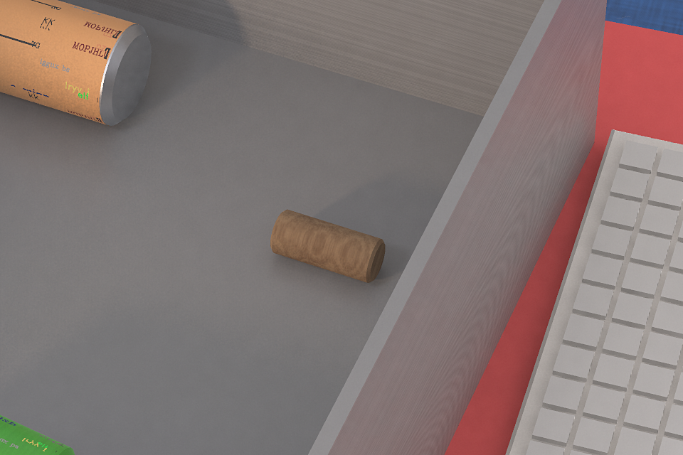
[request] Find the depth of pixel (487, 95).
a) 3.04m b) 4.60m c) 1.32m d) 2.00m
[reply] c
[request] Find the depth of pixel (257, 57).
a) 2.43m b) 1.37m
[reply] b
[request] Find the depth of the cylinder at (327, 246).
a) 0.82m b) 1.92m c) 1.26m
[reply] c
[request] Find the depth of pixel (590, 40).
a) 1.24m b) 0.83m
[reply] a
